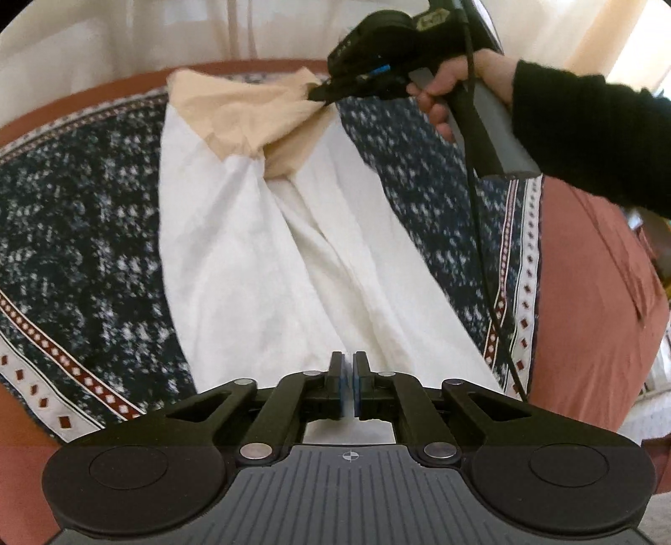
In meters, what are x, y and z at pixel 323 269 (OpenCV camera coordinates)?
(-0.013, -0.006, 0.210)

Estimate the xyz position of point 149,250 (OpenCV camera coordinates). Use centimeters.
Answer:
(-13.9, -2.1, 19.2)

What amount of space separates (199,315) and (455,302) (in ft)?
0.61

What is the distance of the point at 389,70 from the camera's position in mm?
213

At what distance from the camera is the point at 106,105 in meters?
0.26

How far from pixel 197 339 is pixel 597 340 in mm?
384

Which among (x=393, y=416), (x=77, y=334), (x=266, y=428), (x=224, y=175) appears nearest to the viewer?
(x=266, y=428)

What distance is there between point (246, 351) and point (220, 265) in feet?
0.19

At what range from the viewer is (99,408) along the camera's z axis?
0.13 meters

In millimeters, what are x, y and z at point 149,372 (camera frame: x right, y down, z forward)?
(-116, 56, 155)

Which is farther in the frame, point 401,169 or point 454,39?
point 401,169

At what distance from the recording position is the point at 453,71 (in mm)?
173

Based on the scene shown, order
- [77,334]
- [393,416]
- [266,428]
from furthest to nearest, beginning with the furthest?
1. [77,334]
2. [393,416]
3. [266,428]

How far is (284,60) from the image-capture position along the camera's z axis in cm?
39.5

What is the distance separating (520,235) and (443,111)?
170 millimetres

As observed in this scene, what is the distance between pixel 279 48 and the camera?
0.41 metres

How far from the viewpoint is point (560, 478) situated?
0.04 metres

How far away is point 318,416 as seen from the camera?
0.293ft

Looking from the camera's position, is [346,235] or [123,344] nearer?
[123,344]

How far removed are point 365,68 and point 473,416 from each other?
0.26 meters

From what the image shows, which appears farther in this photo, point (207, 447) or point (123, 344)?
point (123, 344)

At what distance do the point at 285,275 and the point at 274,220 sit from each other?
0.146 feet

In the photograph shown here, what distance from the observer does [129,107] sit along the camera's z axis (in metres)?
0.26
